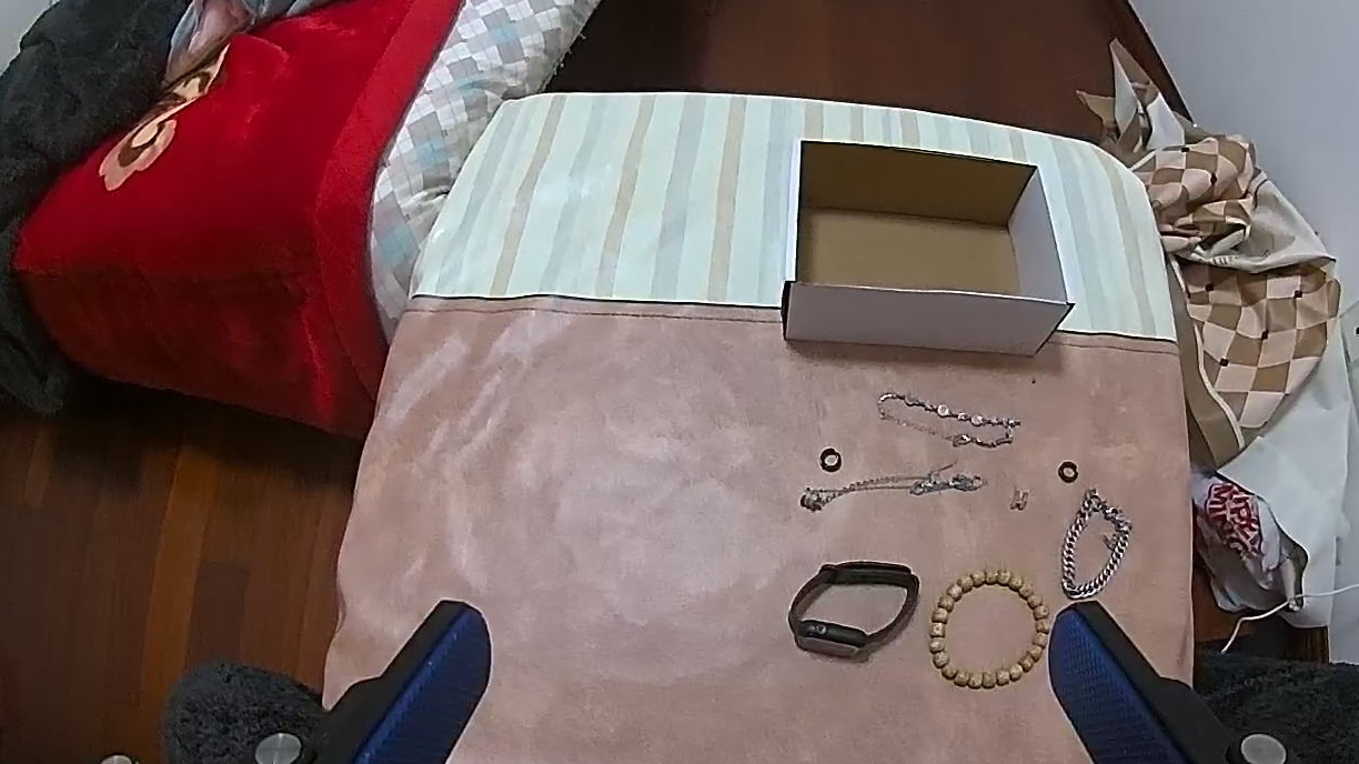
Give your best guess for how wide the black watch strap is. Use inches. No need to be exact. -> Measured across, the black watch strap comes to 3 inches.
The striped cloth seen at 596,197 or the black watch strap: which one is nearer the camera? -> In the depth comparison of the striped cloth seen at 596,197 and the black watch strap, the closer one is the black watch strap.
How much distance separates the camera from the white cardboard box in inches? No need to be exact. -> The camera is separated from the white cardboard box by 19 inches.
